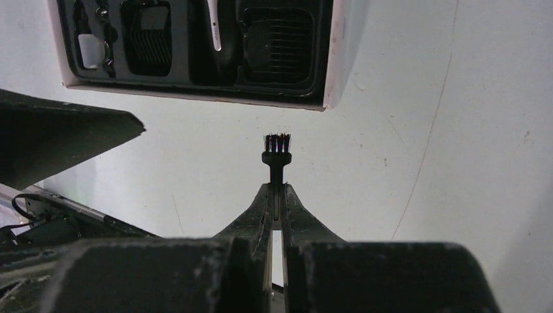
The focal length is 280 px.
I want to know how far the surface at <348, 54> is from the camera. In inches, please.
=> 9.5
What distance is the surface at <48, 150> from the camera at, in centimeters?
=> 13.6
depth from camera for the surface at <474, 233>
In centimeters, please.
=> 24.6
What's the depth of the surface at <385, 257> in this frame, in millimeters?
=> 33
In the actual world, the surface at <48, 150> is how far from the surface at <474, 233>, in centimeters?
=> 31.5
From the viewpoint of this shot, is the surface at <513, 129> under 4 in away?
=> no
